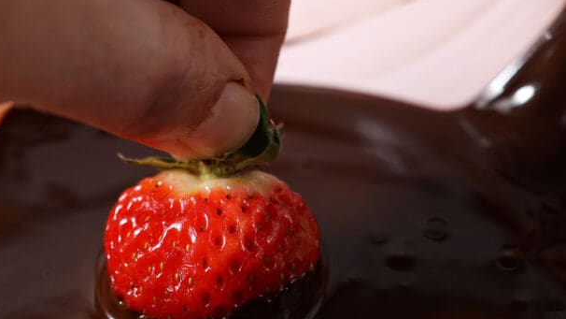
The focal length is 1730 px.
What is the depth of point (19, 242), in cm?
30.8
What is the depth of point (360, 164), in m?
0.336
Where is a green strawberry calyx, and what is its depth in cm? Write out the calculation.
Pixel: (233, 160)
Endpoints: (122, 160), (281, 138)
Size in the image = sqrt((281 - 122)**2 + (160 - 138)**2) = 161 px
Actual size ~ 2.6 cm
Distance = focal length * actual size / size in the image = 1730 * 2.6 / 161 = 27.9 cm
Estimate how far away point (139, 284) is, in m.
0.279
